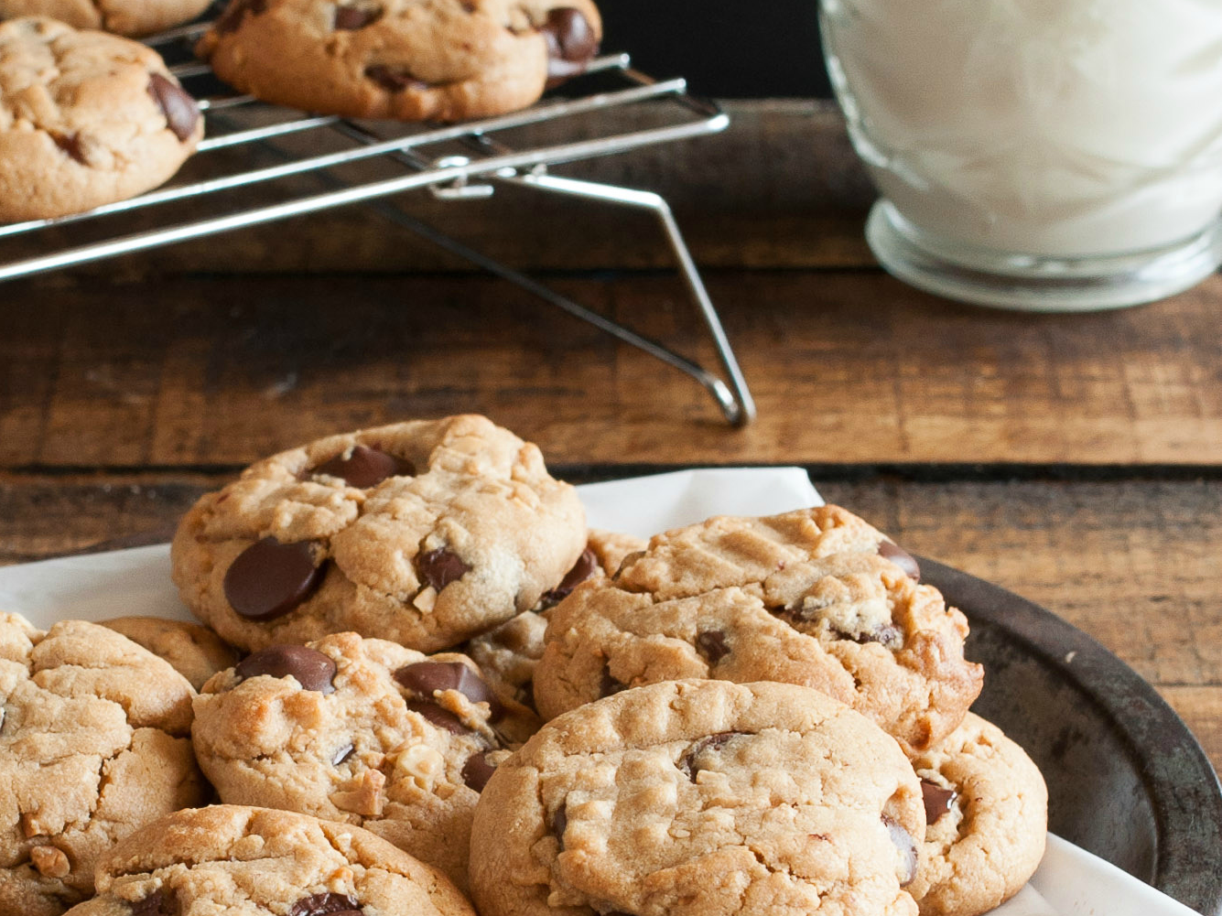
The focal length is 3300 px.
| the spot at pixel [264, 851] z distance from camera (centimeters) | 48.7 |
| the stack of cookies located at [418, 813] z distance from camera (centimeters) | 50.9 |
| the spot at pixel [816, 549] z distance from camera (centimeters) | 54.5 |
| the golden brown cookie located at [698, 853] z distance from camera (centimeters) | 47.1 |
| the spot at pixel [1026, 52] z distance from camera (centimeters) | 73.3 |
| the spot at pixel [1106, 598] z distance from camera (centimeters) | 66.4 |
